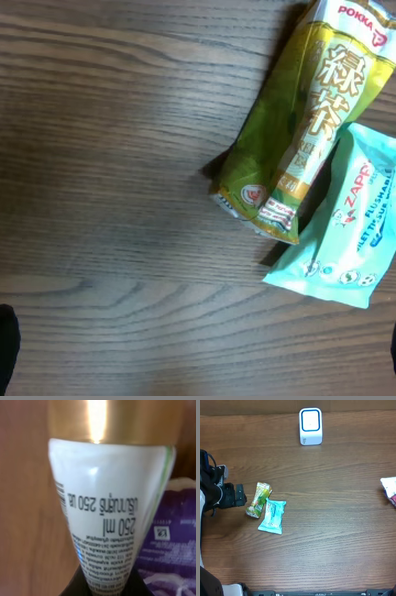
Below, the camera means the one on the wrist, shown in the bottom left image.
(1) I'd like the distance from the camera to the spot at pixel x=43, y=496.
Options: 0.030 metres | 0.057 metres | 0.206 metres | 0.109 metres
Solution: 0.206 metres
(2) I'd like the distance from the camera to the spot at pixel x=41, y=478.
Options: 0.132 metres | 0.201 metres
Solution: 0.201 metres
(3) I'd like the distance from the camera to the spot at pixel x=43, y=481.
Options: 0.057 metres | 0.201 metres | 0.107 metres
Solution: 0.201 metres
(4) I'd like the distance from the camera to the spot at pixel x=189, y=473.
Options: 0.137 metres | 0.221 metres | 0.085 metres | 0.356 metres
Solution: 0.137 metres
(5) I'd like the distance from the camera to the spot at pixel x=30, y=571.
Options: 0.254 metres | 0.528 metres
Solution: 0.254 metres
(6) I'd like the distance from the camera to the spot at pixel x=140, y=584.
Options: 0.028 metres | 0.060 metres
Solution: 0.060 metres
